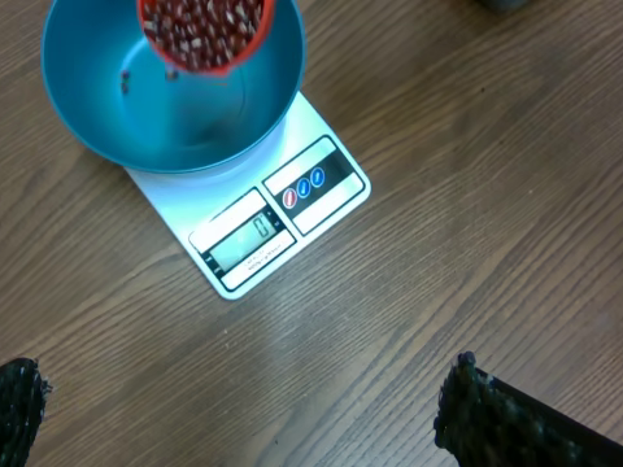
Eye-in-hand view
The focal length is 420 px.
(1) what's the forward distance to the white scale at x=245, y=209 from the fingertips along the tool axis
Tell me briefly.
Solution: Around 9.5 in forward.
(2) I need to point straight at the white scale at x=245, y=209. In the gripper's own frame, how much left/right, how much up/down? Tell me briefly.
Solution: Move the gripper 0.1 in left and 2.3 in down.
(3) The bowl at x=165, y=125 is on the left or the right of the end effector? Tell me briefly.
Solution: Left, judging by the image.
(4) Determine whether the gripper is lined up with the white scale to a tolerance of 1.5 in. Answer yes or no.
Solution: No
